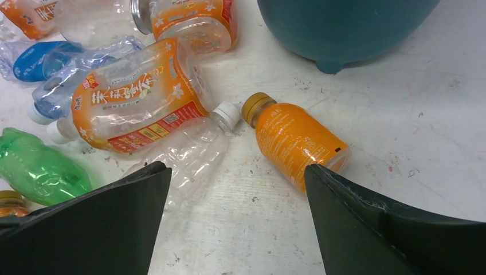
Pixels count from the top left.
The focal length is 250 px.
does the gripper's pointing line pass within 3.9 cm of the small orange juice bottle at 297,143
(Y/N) N
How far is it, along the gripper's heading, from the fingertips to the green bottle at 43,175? 6 cm
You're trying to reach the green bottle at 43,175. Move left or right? Left
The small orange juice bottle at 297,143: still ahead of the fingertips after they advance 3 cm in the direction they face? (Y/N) Y
